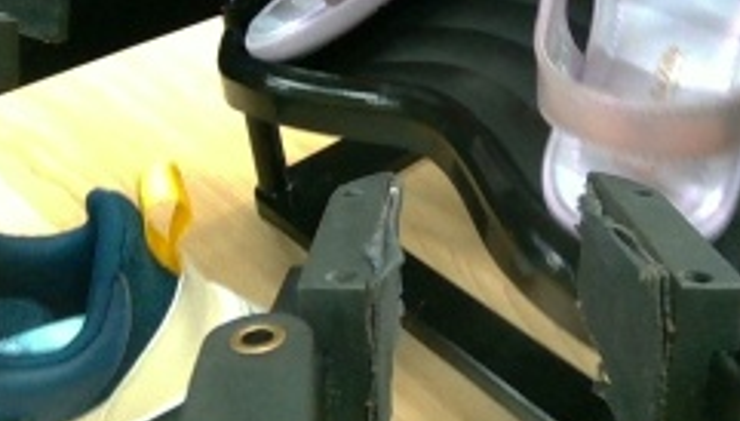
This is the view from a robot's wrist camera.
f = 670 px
1. Tell me whether the spot at (532, 185) is closer to the camera than the spot at (342, 179).
[a] No
[b] Yes
b
2. Tell me whether the sandal at pixel (661, 53) is closer to the camera than the spot at (296, 1).
[a] No
[b] Yes
b
3. Does the spot at (575, 299) or the spot at (155, 149) sit farther from the camera?
[a] the spot at (575, 299)
[b] the spot at (155, 149)
b
4. I want to know how far the spot at (695, 336) is from the camera.
[a] 72 mm
[b] 34 mm
[c] 17 mm
a
5. Give the depth of the spot at (314, 302) relative to the camera.
[a] 586 mm
[b] 298 mm
[c] 152 mm
[d] 77 mm
d
